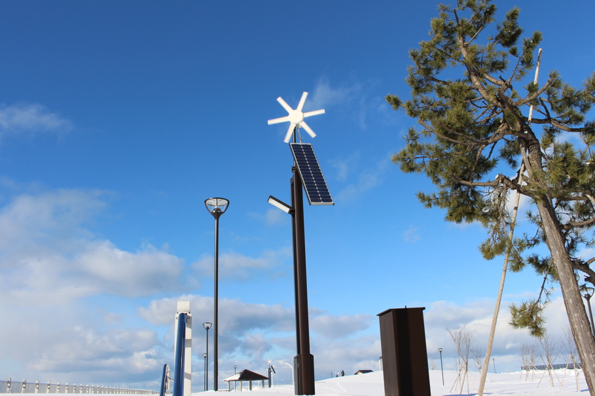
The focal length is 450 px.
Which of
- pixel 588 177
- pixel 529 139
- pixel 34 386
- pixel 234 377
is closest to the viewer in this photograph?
pixel 588 177

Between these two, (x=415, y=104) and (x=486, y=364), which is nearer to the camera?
(x=486, y=364)

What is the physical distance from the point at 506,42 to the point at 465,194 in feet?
13.5

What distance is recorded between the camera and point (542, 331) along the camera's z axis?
31.7ft

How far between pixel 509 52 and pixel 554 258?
5.46 meters

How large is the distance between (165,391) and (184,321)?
69 centimetres

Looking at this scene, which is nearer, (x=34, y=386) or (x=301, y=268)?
(x=301, y=268)

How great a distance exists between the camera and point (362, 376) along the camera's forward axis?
26.6 metres

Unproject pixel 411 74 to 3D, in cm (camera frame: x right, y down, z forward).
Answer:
(305, -331, 1199)

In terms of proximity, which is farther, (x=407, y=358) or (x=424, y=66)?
(x=424, y=66)

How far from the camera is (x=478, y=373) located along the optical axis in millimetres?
20571

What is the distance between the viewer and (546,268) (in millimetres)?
11352

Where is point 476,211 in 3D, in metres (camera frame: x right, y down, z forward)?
(4.62, 0.34, 11.54)

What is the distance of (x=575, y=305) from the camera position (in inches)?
344

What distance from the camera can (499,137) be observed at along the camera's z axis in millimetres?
10543

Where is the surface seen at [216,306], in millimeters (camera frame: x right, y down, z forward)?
(-1975, 2648, 11028)

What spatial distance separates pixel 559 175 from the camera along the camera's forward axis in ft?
29.0

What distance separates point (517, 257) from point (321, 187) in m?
4.94

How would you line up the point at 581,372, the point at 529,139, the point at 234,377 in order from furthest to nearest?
1. the point at 581,372
2. the point at 234,377
3. the point at 529,139

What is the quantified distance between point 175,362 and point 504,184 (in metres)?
8.74

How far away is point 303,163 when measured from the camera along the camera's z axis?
1087cm

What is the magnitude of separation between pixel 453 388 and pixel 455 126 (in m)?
15.6

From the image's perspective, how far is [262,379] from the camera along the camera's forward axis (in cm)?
2249
